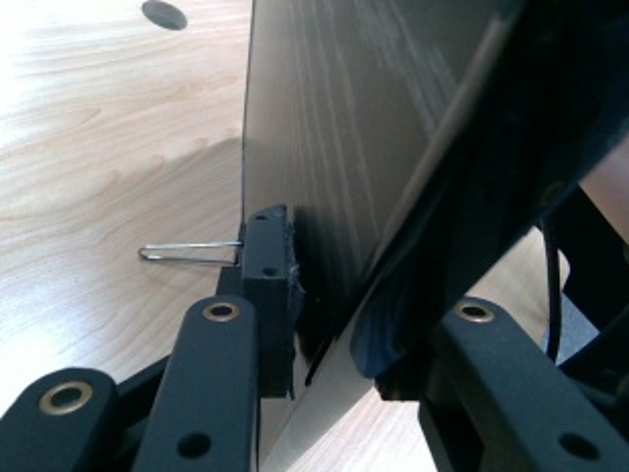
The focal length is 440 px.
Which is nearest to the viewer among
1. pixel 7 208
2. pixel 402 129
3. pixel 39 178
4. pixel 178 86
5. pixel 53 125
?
pixel 402 129

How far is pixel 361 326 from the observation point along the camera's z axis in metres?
0.07

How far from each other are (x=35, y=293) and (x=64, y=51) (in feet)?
0.76

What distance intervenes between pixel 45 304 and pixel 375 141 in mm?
258

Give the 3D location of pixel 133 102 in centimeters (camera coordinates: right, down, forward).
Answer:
(-15.8, -11.6, 37.1)

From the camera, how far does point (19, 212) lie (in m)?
0.27

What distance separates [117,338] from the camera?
0.26 metres

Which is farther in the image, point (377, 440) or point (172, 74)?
point (172, 74)

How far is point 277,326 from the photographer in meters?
0.09

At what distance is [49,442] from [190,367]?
0.02m

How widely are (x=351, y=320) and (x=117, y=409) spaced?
37 millimetres

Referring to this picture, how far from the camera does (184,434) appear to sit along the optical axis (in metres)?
0.05

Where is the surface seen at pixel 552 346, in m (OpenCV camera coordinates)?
(0.238, 0.112, 0.464)

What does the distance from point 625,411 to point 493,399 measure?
20 mm

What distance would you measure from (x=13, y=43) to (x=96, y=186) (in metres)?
0.15

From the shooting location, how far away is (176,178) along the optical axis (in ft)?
1.15

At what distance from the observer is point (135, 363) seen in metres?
0.26

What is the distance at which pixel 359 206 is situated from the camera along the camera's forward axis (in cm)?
6.8

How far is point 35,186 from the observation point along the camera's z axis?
0.937 ft

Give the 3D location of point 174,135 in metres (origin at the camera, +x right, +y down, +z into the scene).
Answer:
(-0.122, -0.088, 0.374)

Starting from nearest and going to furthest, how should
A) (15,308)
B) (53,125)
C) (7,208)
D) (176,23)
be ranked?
(15,308) → (7,208) → (53,125) → (176,23)

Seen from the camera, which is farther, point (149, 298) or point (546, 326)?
point (546, 326)

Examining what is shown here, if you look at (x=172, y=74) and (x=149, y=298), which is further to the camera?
(x=172, y=74)
